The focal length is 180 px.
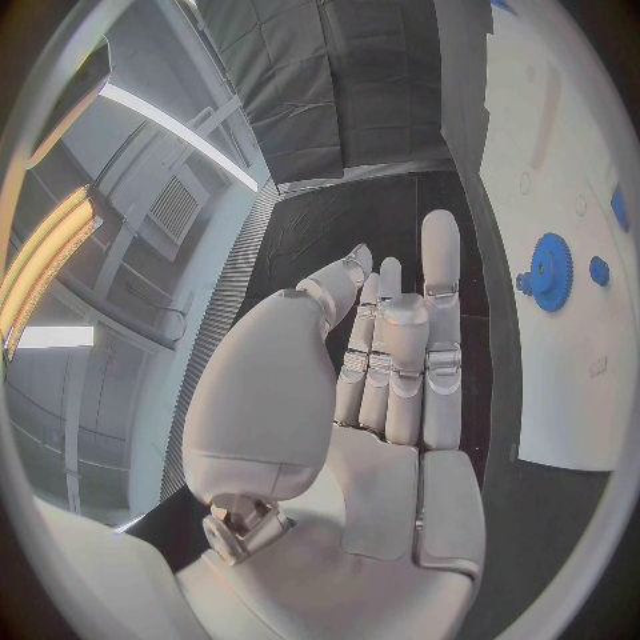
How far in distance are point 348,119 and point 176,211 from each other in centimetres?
174.2

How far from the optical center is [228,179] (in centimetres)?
185.8

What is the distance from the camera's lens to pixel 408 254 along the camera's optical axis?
0.742 meters

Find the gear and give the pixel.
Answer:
(550, 264)

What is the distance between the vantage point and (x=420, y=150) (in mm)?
736

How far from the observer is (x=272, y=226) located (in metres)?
1.247

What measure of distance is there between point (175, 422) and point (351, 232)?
5.411 ft

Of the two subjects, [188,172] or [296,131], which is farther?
[188,172]

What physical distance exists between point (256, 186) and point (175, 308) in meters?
1.296

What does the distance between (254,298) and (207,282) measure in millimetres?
704

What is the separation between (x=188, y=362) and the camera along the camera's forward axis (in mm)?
1209

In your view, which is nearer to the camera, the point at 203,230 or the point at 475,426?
the point at 475,426

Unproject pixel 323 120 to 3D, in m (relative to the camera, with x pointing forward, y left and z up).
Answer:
(0.750, -0.004, 0.870)

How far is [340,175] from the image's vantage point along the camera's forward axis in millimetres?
1031

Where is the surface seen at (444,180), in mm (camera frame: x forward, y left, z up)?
(749, -670, 623)

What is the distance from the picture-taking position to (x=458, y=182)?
71.2cm

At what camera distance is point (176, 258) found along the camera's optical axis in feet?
4.934

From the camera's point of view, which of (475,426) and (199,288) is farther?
(199,288)
